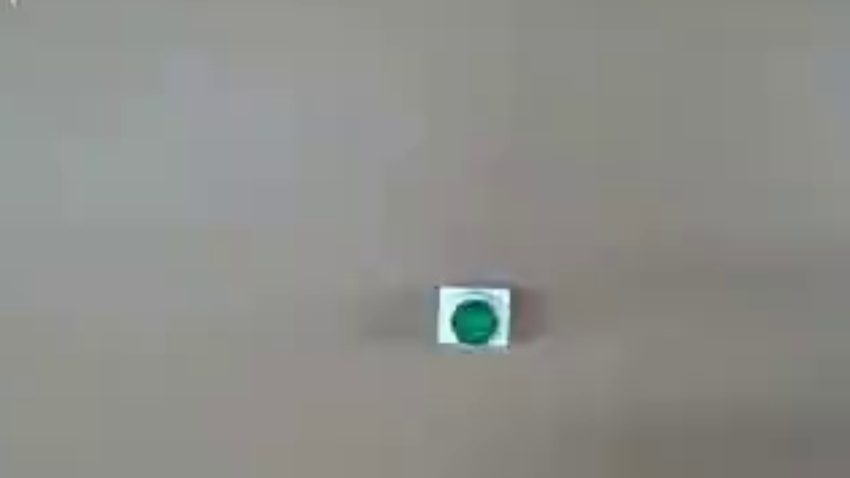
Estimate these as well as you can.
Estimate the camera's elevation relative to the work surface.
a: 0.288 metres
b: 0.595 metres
b
